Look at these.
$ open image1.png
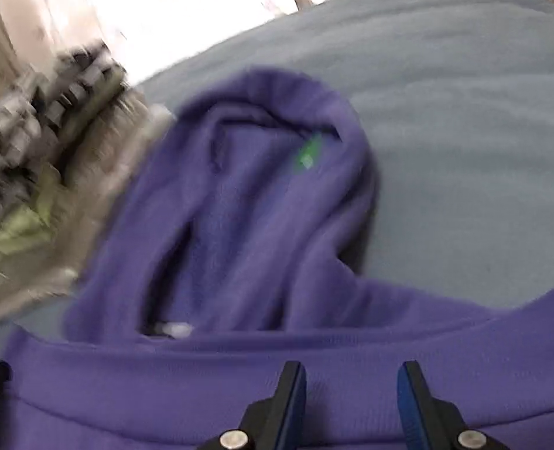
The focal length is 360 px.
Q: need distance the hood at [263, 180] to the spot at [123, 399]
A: 17.7 centimeters
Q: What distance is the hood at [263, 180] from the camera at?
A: 26.8 centimeters
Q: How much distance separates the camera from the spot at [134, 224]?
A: 30.5 centimeters
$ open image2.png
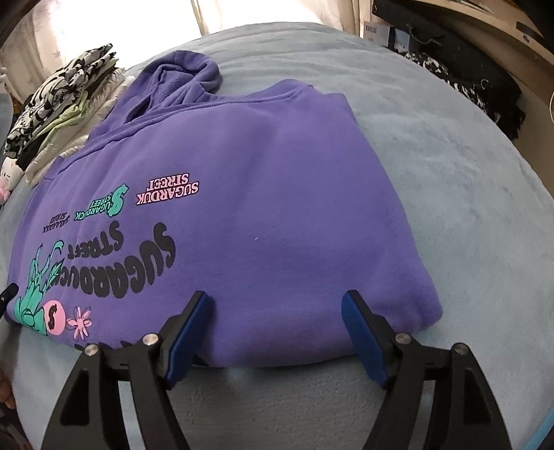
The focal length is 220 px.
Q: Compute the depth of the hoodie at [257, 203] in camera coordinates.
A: 13.8 centimeters
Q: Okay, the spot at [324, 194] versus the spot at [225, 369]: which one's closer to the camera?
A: the spot at [225, 369]
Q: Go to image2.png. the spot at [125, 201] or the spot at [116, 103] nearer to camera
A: the spot at [125, 201]
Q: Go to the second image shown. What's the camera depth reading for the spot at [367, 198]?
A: 13.2 centimeters
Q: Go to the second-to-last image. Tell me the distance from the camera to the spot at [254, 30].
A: 88.2 centimeters
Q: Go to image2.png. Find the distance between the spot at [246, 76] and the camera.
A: 32.1 centimeters
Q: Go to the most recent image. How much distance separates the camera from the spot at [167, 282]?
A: 11.5 centimeters
